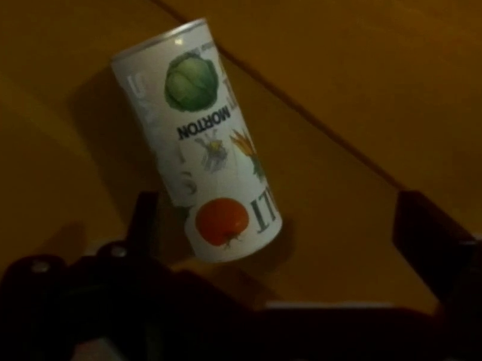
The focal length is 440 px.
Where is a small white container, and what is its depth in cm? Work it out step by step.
Position in the image: (168, 69)
Edge pixels: (156, 37), (243, 256)
Apparent size = sqrt((243 - 156)^2 + (256 - 37)^2) = 236 px
Actual size ≈ 8.7 cm
Distance from the camera = focal length * actual size / apparent size = 440 * 8.7 / 236 = 16.2 cm
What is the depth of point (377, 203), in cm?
20.3
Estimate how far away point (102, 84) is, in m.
0.204
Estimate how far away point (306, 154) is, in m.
0.201
